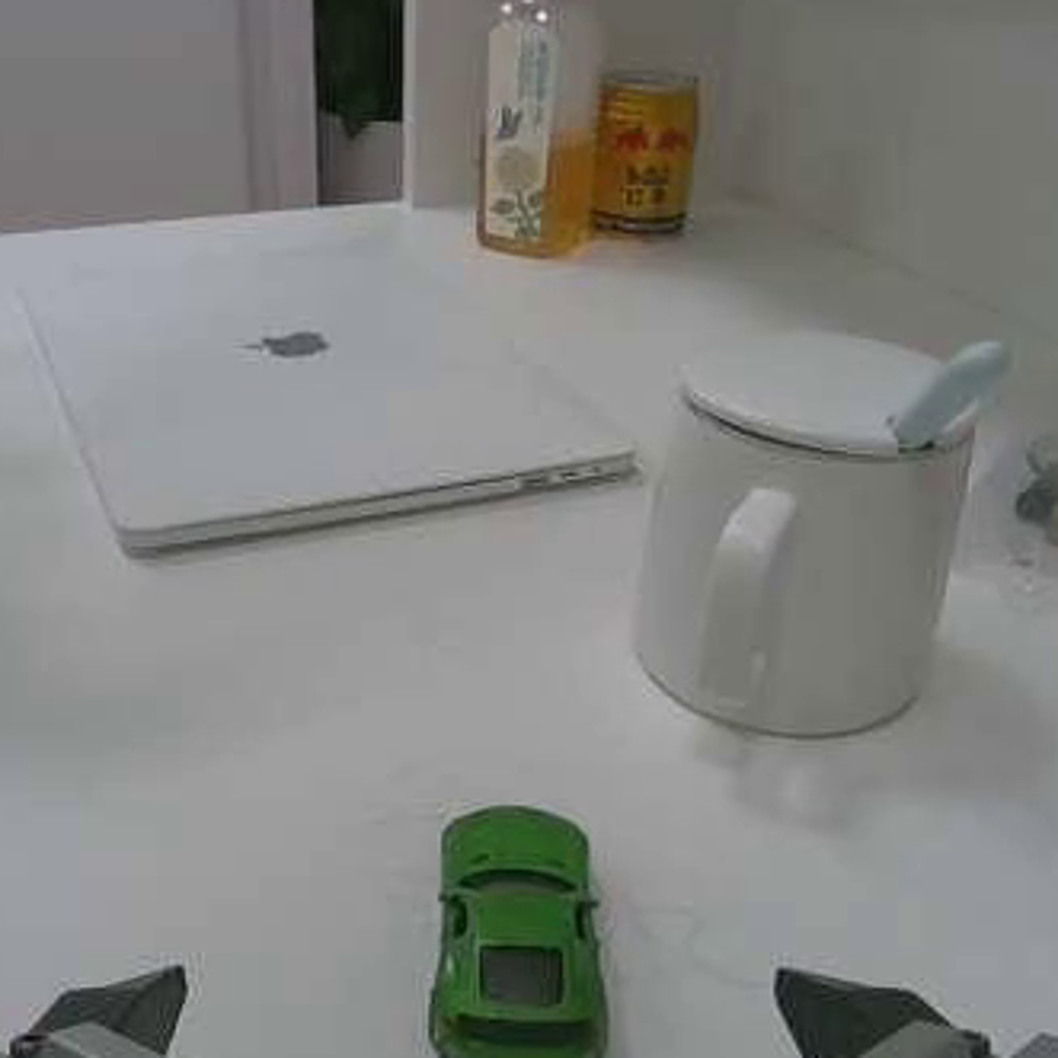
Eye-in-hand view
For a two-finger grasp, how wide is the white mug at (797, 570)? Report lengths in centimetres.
8.5 centimetres.
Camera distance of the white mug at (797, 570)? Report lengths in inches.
13.1 inches.
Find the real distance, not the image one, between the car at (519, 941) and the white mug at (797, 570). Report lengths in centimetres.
13.4 centimetres.
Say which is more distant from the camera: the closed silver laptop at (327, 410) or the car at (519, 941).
The closed silver laptop.
